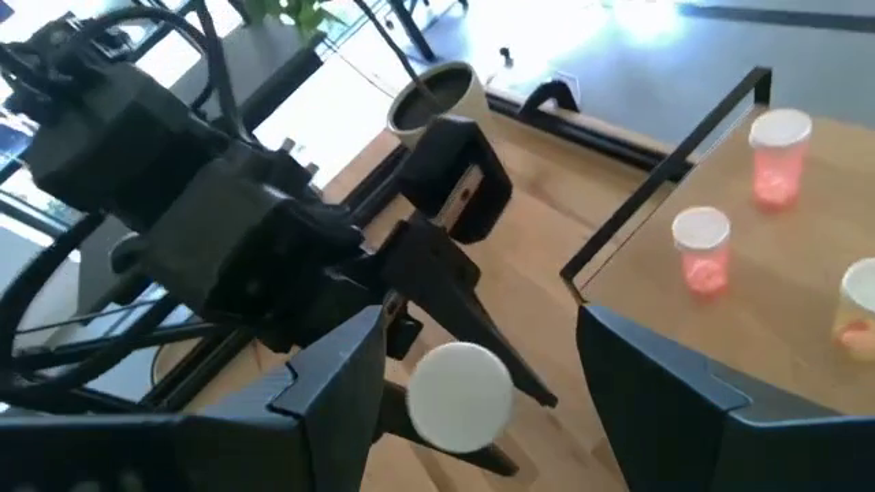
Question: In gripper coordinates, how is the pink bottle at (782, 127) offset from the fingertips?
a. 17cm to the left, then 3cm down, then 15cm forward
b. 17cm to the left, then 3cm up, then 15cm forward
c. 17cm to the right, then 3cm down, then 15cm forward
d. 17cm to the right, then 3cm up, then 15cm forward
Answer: d.

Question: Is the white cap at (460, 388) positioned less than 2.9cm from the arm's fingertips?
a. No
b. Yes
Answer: b.

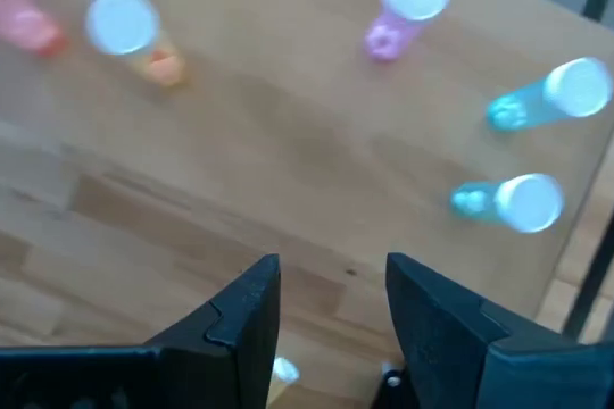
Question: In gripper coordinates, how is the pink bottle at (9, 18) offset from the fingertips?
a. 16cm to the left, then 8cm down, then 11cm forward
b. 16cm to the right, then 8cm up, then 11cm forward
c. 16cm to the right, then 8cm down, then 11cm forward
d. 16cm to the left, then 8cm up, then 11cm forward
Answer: d.

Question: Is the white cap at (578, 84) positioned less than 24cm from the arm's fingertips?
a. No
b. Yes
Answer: b.

